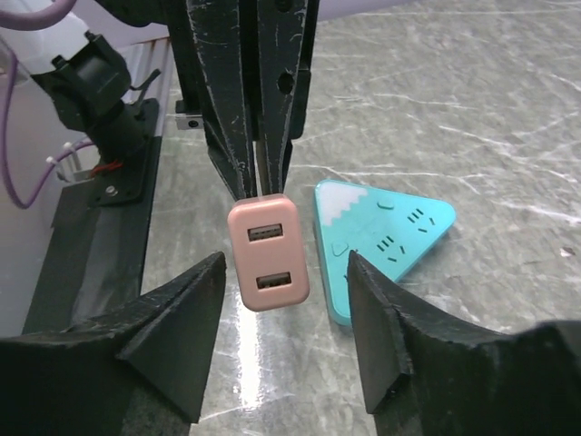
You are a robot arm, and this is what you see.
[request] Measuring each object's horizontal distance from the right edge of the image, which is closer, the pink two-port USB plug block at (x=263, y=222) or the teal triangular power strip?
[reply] the teal triangular power strip
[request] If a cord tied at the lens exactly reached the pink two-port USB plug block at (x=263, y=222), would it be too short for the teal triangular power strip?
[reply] yes
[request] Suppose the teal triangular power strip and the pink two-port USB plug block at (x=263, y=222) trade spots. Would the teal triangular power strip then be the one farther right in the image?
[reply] no
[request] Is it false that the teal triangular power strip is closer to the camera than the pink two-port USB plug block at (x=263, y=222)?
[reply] yes
